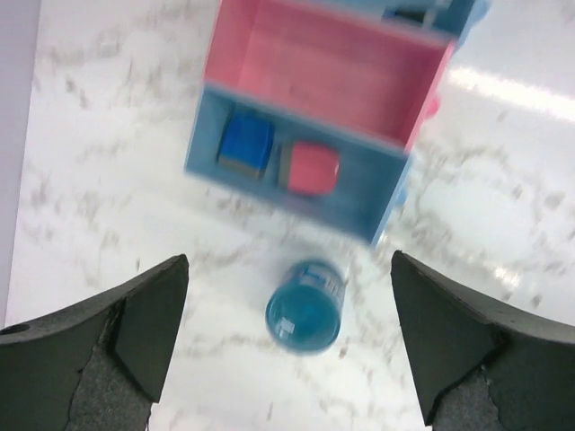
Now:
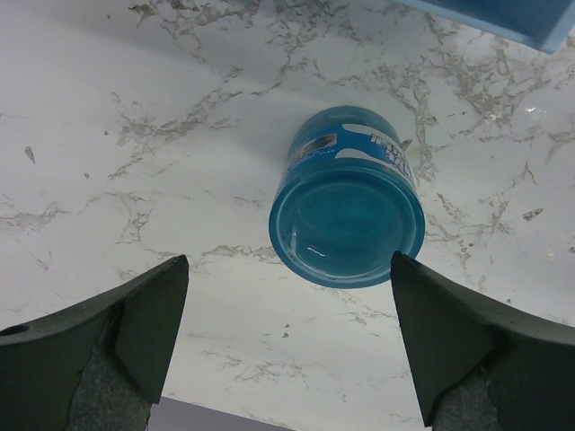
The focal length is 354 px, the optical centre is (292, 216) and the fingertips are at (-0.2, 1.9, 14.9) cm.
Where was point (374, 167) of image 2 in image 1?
[317, 291]
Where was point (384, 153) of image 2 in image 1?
[323, 286]
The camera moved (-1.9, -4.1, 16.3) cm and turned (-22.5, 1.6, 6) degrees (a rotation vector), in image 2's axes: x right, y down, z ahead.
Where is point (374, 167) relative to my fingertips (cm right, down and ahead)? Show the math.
In image 1: (317, 291)
Lens distortion: small
Corrected for the turn = (317, 291) rotated by (22.5, -1.6, -6) degrees = (307, 148)
Disparity in x = 307 - 374 = -67 px
Pixels from centre = 307 - 292 = 15 px
Depth = (focal length * move right - pixels from centre * move ahead) / disparity = (354 * (-1.9) - 15 * 16.3) / (-67) = (-672.6 - 244.5) / (-67) = -917.1 / (-67) = 13.7 cm
Right of the camera = (x - centre x) * depth / focal length = (374 - 292) * 13.7 / 354 = 3.2 cm
Down from the camera = (y - centre y) * depth / focal length = (167 - 216) * 13.7 / 354 = -1.9 cm
From the fingertips = (right, down, depth) - fingertips = (3.2, -1.9, 13.7) - (-0.2, 1.9, 14.9) = (3.4, -3.8, -1.2) cm
Would closing now pinch that exact spot? no
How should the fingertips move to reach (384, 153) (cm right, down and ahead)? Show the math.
In image 1: (323, 286)
Lens distortion: small
Corrected for the turn = (323, 286) rotated by (22.5, -1.6, -6) degrees = (313, 142)
Disparity in x = 313 - 384 = -71 px
Pixels from centre = 313 - 292 = 21 px
Depth = (focal length * move right - pixels from centre * move ahead) / disparity = (354 * (-1.9) - 21 * 16.3) / (-71) = (-672.6 - 342.3) / (-71) = -1014.9 / (-71) = 14.3 cm
Right of the camera = (x - centre x) * depth / focal length = (384 - 292) * 14.3 / 354 = 3.7 cm
Down from the camera = (y - centre y) * depth / focal length = (153 - 216) * 14.3 / 354 = -2.5 cm
From the fingertips = (right, down, depth) - fingertips = (3.7, -2.5, 14.3) - (-0.2, 1.9, 14.9) = (3.9, -4.4, -0.6) cm
Would closing now pinch that exact spot? no
